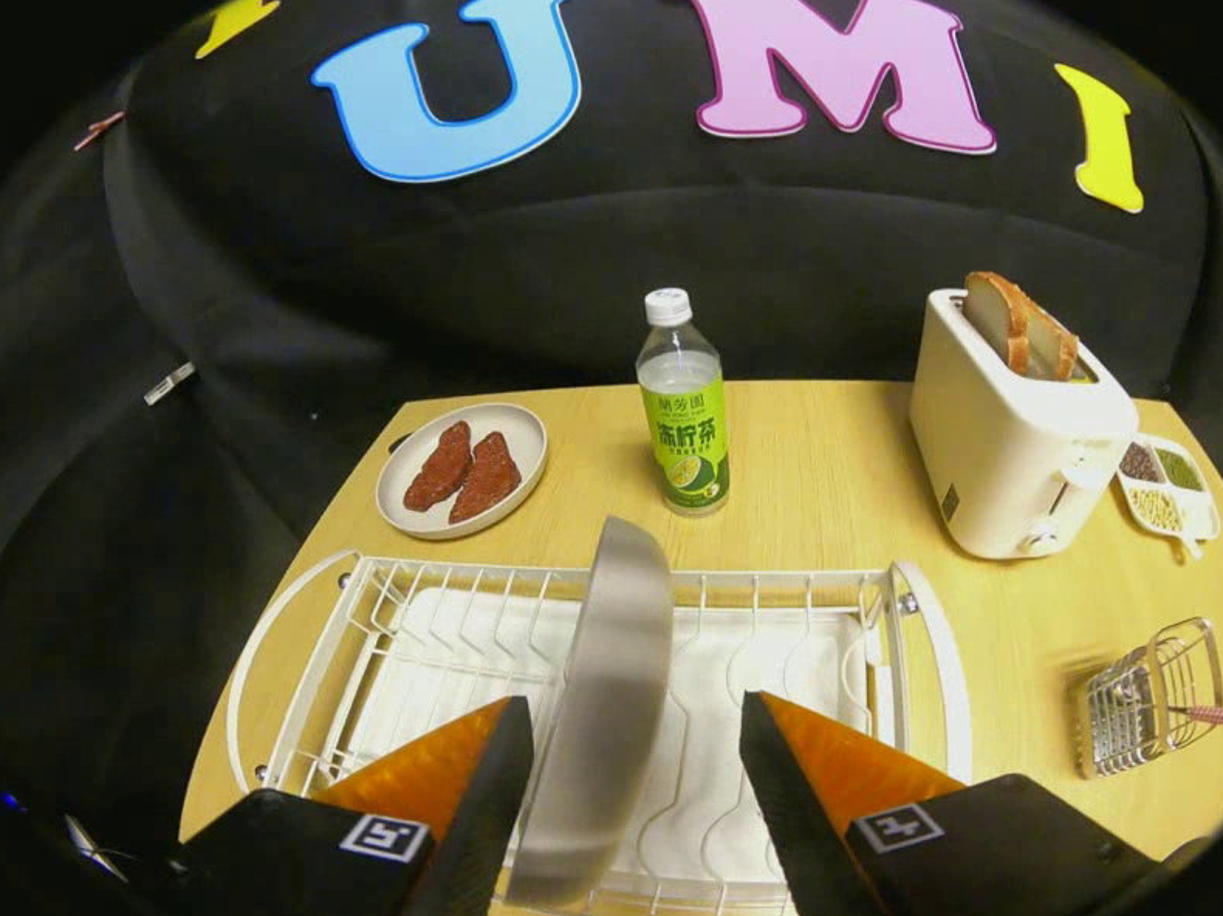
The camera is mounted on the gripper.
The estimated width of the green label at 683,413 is 5.7 cm.
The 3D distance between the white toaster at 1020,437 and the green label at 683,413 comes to 23.3 cm.
